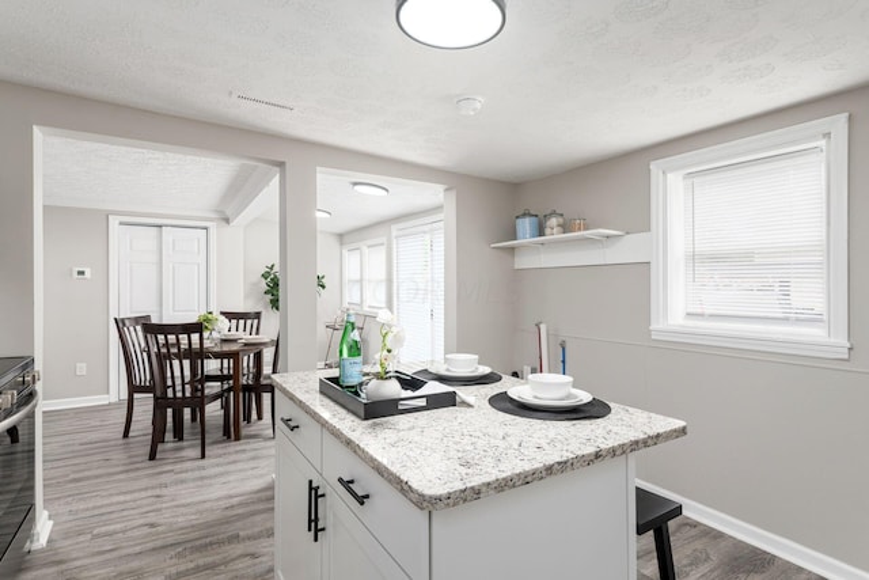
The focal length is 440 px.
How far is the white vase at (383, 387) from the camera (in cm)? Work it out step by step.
Edges: (364, 390), (402, 388)
Physical span ≈ 11.3 cm
Apparent span = √((402 − 364)² + (390 − 388)²) = 38 px
Depth = focal length × physical span ÷ apparent span = 440 × 11.3 ÷ 38 = 130.8 cm
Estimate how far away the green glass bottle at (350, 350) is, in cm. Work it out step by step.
Edges: (350, 311), (350, 388)
Physical span ≈ 25.9 cm
Apparent span = 388 − 311 = 77 px
Depth = focal length × physical span ÷ apparent span = 440 × 25.9 ÷ 77 = 148.0 cm
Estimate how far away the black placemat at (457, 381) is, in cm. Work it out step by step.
Edges: (412, 375), (501, 378)
Physical span ≈ 36.0 cm
Apparent span = √((501 − 412)² + (378 − 375)²) = 89 px
Depth = focal length × physical span ÷ apparent span = 440 × 36.0 ÷ 89 = 178.0 cm
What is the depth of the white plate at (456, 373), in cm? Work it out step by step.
Edges: (427, 368), (491, 371)
Physical span ≈ 26.0 cm
Apparent span = √((491 − 427)² + (371 − 368)²) = 64 px
Depth = focal length × physical span ÷ apparent span = 440 × 26.0 ÷ 64 = 178.8 cm
